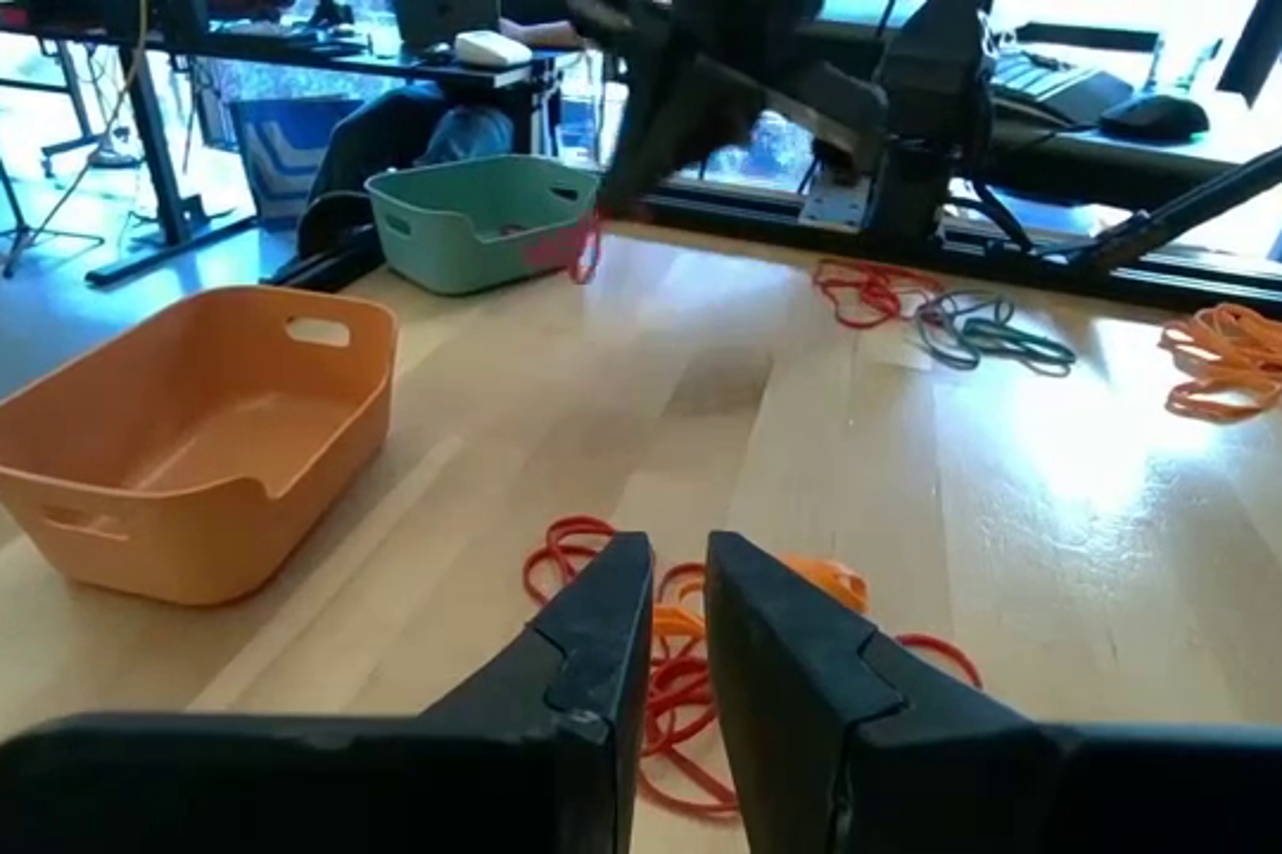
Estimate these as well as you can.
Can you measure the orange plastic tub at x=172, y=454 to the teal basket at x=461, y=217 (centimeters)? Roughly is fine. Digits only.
23
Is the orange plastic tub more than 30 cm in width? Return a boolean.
false
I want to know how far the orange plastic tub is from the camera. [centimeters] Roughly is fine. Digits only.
34
